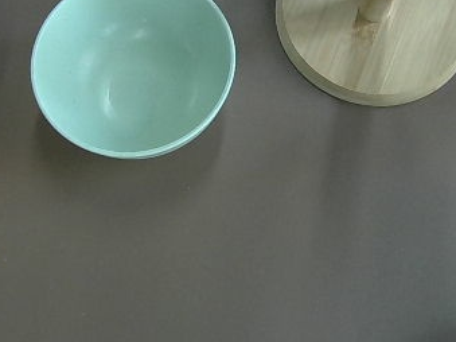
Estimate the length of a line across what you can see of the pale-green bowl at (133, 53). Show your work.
Real span ~ 13.3 cm
Edges: (31, 64), (234, 64)
Span in the image = 234 - 31 = 203 px
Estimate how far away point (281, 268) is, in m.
0.419
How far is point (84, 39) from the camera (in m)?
0.441
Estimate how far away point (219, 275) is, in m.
0.418
